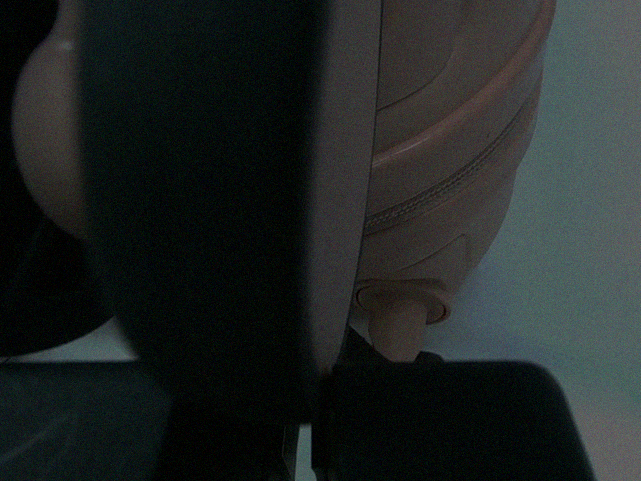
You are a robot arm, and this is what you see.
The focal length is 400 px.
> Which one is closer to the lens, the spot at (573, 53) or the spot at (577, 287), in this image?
the spot at (577, 287)
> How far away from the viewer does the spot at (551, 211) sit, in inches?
around 9.1in
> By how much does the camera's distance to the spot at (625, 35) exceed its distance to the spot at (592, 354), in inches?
around 3.7in
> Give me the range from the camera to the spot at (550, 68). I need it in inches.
around 11.3in
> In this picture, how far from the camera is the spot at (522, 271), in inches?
around 8.6in
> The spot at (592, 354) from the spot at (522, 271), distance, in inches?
around 2.0in
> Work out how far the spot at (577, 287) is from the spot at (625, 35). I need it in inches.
around 8.1in
